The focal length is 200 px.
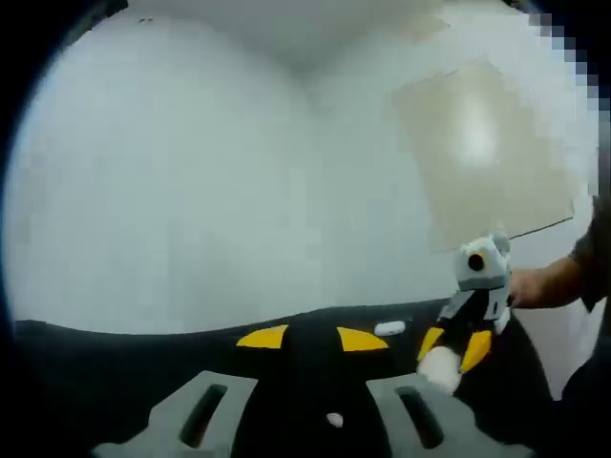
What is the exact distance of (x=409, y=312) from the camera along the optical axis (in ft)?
1.632

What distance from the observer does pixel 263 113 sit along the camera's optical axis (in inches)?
32.82

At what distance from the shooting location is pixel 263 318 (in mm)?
647

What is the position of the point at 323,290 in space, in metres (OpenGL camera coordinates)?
(0.045, -0.250, -0.894)

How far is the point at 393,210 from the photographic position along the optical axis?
0.736 m

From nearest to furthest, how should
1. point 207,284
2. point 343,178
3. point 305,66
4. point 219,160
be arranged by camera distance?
point 207,284 → point 219,160 → point 343,178 → point 305,66

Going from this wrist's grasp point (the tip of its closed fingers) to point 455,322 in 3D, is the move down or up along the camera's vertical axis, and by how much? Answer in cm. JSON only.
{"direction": "down", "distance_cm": 5.4}

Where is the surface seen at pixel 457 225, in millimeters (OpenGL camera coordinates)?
(493, 33, -563)

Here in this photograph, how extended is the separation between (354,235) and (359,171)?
0.941 ft

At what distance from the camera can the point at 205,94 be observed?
61.0cm

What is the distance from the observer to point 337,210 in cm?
91.9

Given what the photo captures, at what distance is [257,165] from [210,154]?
0.203m

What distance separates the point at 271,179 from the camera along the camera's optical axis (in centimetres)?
79.7

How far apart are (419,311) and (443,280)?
0.641 feet

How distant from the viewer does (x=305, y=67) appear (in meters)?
1.210

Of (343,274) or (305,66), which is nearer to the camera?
(343,274)

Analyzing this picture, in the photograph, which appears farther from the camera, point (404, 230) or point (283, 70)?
point (283, 70)

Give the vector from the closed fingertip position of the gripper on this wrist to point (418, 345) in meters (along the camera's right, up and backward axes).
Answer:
(0.167, -0.122, -0.125)

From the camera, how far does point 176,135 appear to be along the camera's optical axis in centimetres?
51.6

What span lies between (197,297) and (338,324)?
1.347ft

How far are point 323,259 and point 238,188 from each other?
49.3 centimetres

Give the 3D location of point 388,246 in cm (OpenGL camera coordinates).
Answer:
(28.7, -4.4, -74.1)

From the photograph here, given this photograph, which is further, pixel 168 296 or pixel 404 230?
pixel 404 230

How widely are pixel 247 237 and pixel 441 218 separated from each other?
0.682 meters

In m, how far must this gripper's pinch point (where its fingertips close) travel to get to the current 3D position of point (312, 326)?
0.443

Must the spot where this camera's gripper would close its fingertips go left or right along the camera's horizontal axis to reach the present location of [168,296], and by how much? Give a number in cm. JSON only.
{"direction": "left", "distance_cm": 39.7}

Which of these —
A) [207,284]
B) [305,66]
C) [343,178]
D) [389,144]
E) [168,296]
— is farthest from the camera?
[305,66]
